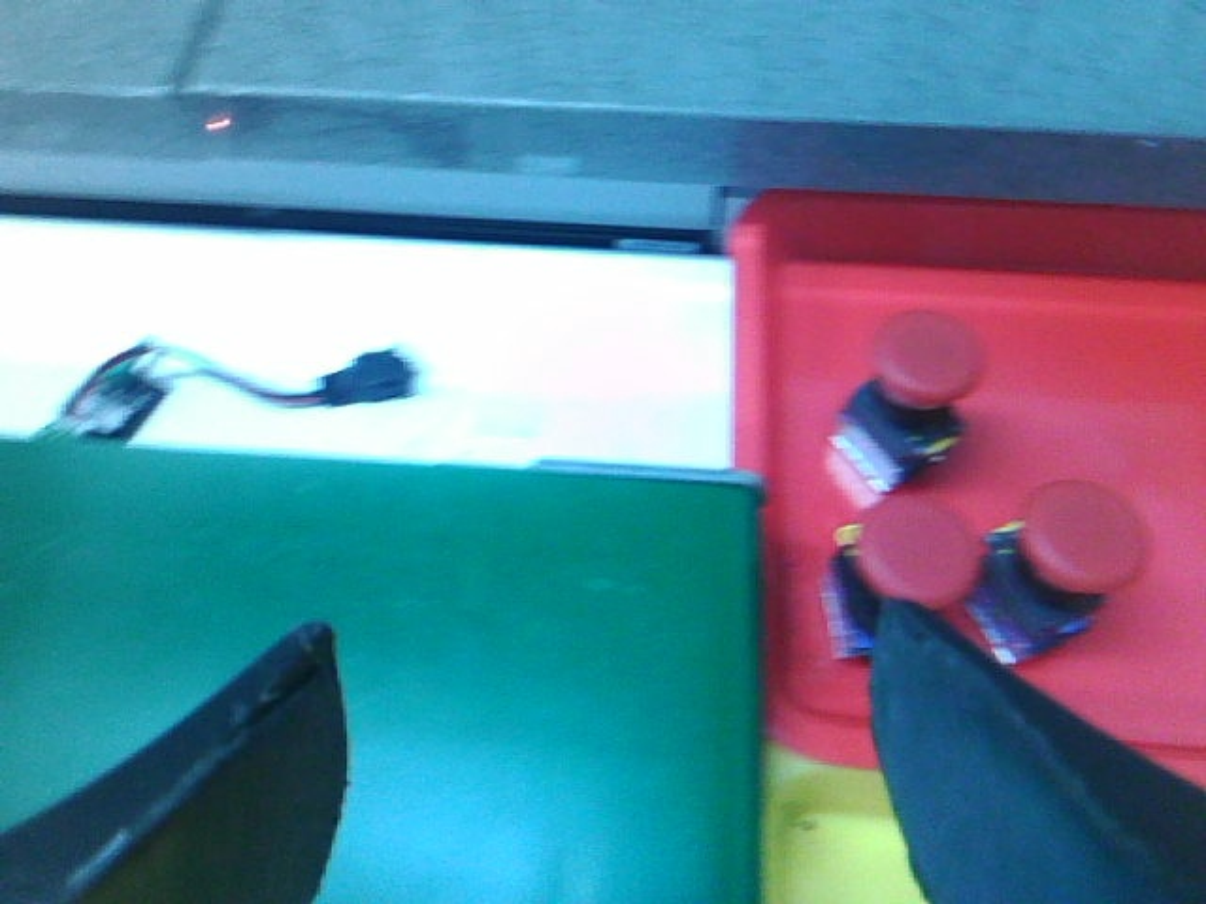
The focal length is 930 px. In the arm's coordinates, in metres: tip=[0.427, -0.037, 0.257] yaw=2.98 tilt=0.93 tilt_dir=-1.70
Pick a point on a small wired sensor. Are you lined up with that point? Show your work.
Small wired sensor: at (247, 390)
Spot straight below the gripper: (652, 872)
Gap right in the image ≈ -0.176 m
Gap up in the image ≈ 0.206 m
Image right, in the arm's axes = (cos(yaw), sin(yaw)) = (cos(2.98), sin(2.98)) = (-0.987, 0.161)
Image up, in the arm's axes = (-sin(yaw), cos(yaw)) = (-0.161, -0.987)
Move = gap right × image right + gap up × image up = -0.176 × (-0.987, 0.161) + 0.206 × (-0.161, -0.987) = (0.141, -0.232) m
Target = tip + move = (0.427, -0.037) + (0.141, -0.232) = (0.568, -0.269) m
Distance to move = √(0.141² + (-0.232)²) = 0.271 m
Lined up (within 0.02 m)? 0.271 ≥ 0.02, so no
